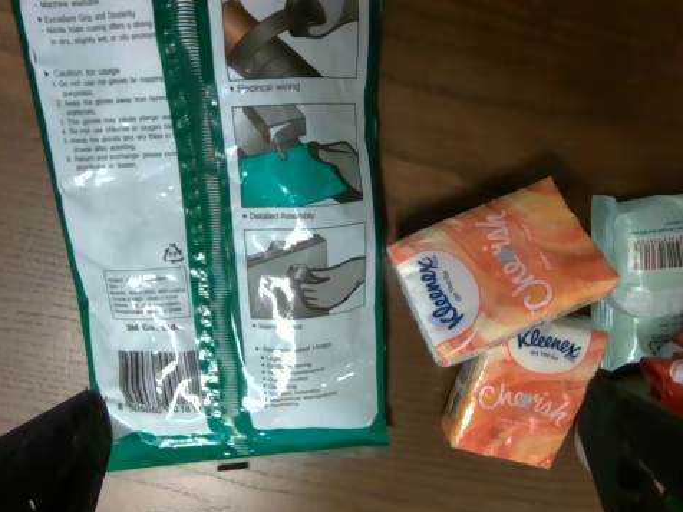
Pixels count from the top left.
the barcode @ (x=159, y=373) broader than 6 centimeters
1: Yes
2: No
2
